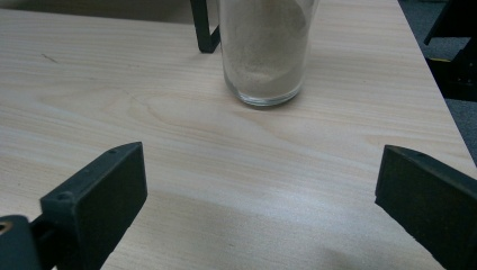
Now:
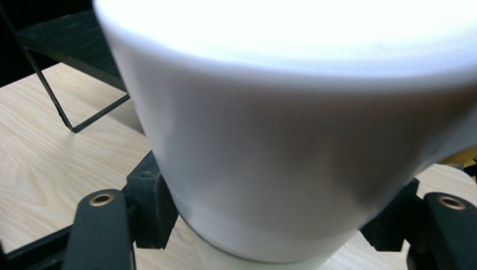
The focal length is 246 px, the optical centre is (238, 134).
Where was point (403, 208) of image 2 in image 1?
out of view
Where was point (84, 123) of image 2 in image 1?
out of view
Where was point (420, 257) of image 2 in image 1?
on the gripper
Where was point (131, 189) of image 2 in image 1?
on the gripper
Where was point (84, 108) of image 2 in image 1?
out of view
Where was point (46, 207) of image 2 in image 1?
out of view
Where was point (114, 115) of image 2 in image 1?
out of view
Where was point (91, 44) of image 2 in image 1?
out of view
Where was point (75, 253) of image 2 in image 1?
out of view
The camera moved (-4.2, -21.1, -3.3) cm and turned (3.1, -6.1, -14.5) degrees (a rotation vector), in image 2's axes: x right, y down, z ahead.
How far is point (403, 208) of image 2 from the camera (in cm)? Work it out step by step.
In image 1: out of view, so can't triangulate
Estimated depth ≈ 7.1 cm
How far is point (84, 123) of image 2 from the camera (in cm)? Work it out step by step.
In image 1: out of view, so can't triangulate
Estimated depth ≈ 37.6 cm
